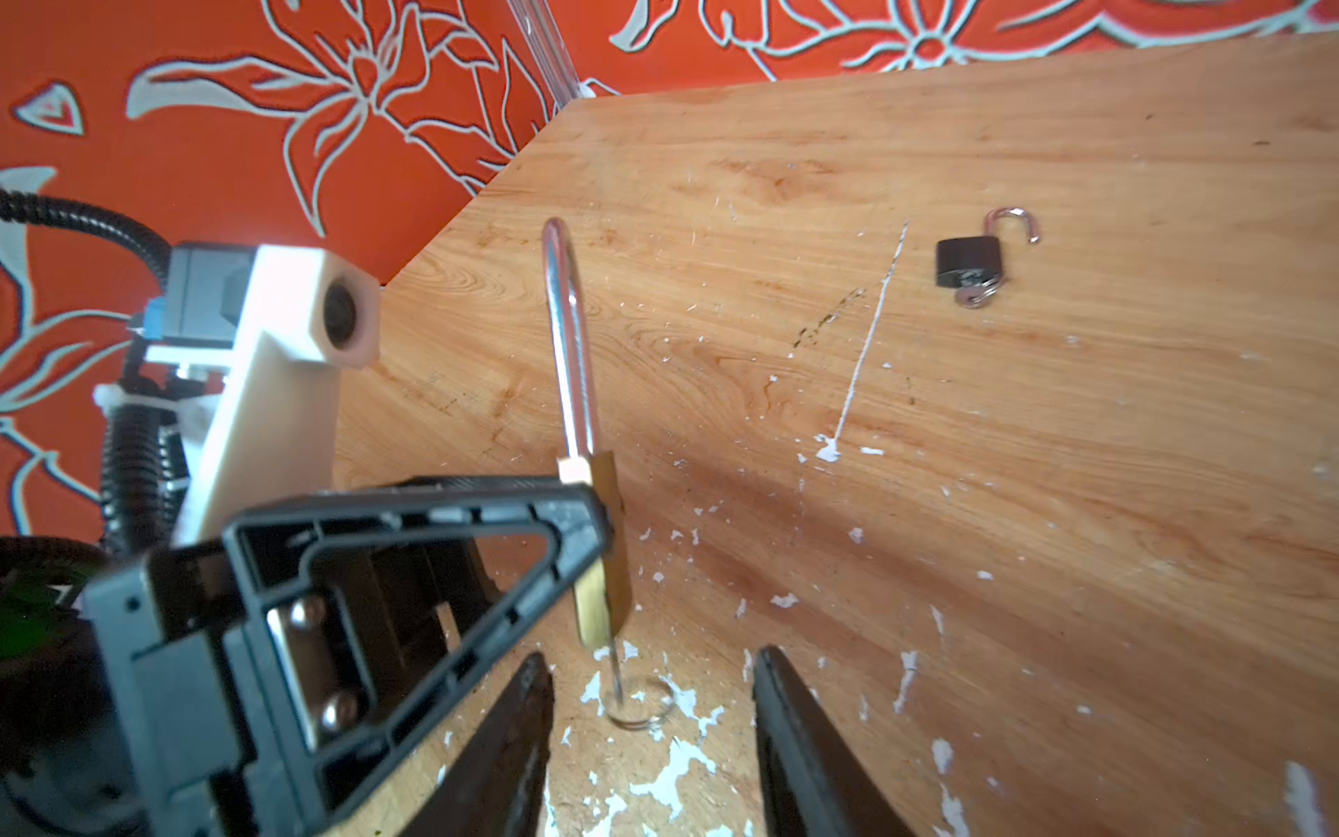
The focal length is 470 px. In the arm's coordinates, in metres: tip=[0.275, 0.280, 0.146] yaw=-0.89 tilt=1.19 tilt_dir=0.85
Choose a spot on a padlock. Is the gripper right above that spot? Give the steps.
Padlock: at (969, 259)
Where the gripper would land: (775, 744)
Offset right in the picture ≈ 0.150 m
Offset up in the picture ≈ 0.209 m
Picture right, in the arm's axes = (cos(yaw), sin(yaw)) = (cos(-0.89), sin(-0.89)) = (0.629, -0.777)
Picture up, in the arm's axes = (-sin(yaw), cos(yaw)) = (0.777, 0.629)
Move = offset right × picture right + offset up × picture up = 0.150 × (0.629, -0.777) + 0.209 × (0.777, 0.629) = (0.257, 0.015) m
Goal = tip + move = (0.275, 0.280) + (0.257, 0.015) = (0.532, 0.295) m
Length of the move = √(0.257² + 0.015²) = 0.257 m
Lined up (within 0.02 m)? 0.257 ≥ 0.02, so no
